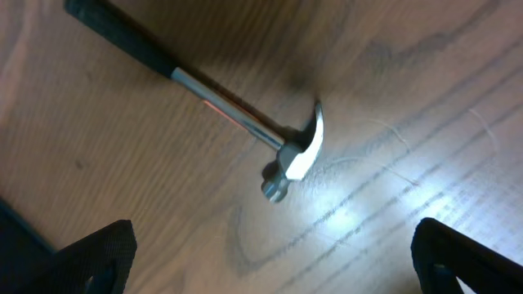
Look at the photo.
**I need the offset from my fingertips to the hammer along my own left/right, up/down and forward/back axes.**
left 10.0 cm, up 7.9 cm, forward 10.6 cm

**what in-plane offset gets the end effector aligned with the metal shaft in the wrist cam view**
left 2.7 cm, up 2.8 cm

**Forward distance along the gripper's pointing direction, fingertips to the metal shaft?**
about 9.0 cm

